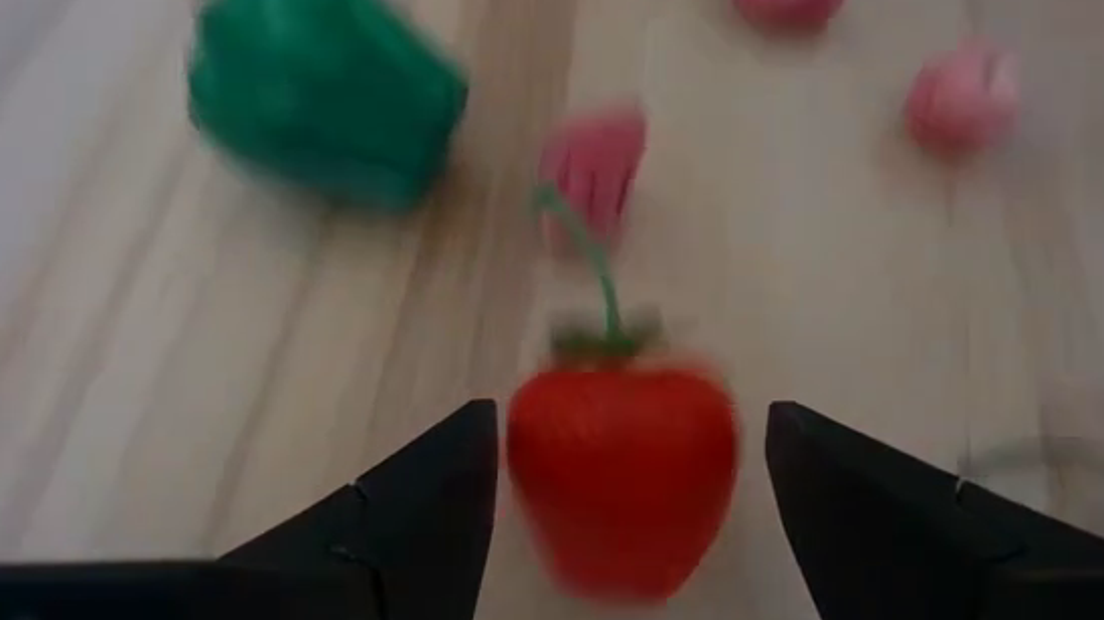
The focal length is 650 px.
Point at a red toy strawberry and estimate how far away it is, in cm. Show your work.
Location: (621, 417)
Edges: (524, 385), (734, 416)
Span in the image = sqrt((734 - 524)**2 + (416 - 385)**2) = 212 px
Real span ~ 3.4 cm
Depth = focal length * real span / span in the image = 650 * 3.4 / 212 = 10.4 cm
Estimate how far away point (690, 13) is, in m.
0.190
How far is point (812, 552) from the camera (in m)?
0.091
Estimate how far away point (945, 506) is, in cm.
6.8
